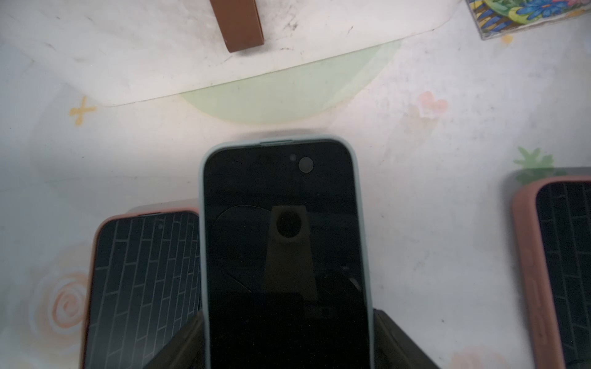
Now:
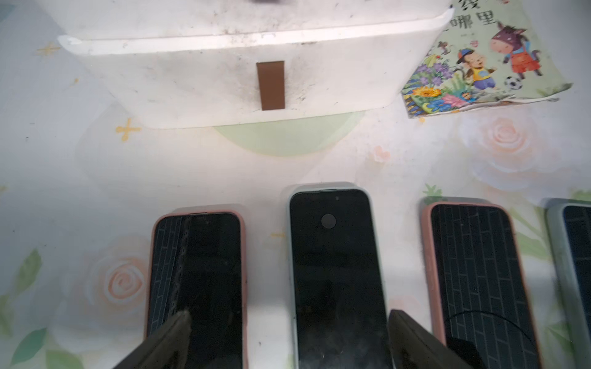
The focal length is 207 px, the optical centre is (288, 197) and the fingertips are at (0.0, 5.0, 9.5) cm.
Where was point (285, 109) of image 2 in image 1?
[271, 52]
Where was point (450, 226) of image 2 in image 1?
[579, 222]
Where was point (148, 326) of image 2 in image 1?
[84, 358]
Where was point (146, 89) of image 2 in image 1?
[63, 40]
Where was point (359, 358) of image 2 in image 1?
out of view
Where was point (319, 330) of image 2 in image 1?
out of view
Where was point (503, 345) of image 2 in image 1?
out of view
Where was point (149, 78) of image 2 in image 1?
[52, 17]
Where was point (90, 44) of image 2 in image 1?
out of view
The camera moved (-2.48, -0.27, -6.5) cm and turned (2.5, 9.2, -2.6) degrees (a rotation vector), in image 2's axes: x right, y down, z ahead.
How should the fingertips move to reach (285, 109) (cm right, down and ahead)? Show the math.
Match in image 1: (271, 52)
Lens distortion: small
With the camera's turn undone = (271, 52) rotated by (-2.5, -9.2, 2.6) degrees = (244, 61)
Disparity in y = 61 - 109 = -48 px
Pixels from centre = 61 - 197 = -136 px
Depth = (focal length * move down - pixels from centre * move ahead) / disparity = (207 * (-0.27) - (-136) * (-6.5)) / (-48) = (-55.89 - 884) / (-48) = -939.89 / (-48) = 19.6 cm
Right of the camera ≈ -0.3 cm
Down from the camera ≈ -7.8 cm
Offset = (right, down, depth) - fingertips = (-0.3, -7.8, 19.6) - (0.0, 5.0, 9.5) = (-0.3, -12.8, 10.1) cm
Between the fingers? no
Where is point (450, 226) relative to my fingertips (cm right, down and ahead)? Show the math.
Match in image 1: (579, 222)
Lens distortion: small
With the camera's turn undone = (579, 222) rotated by (-2.5, -9.2, 2.6) degrees = (498, 236)
Disparity in x = 498 - 450 = 48 px
Pixels from centre = 498 - 288 = 210 px
Depth = (focal length * move right - pixels from centre * move ahead) / disparity = (207 * (-2.48) - 210 * (-6.5)) / 48 = (-513.36 - (-1365)) / 48 = 851.64 / 48 = 17.7 cm
Right of the camera ≈ 13.9 cm
Down from the camera ≈ 2.3 cm
Offset = (right, down, depth) - fingertips = (13.9, 2.3, 17.7) - (0.0, 5.0, 9.5) = (13.9, -2.7, 8.2) cm
Between the fingers? no
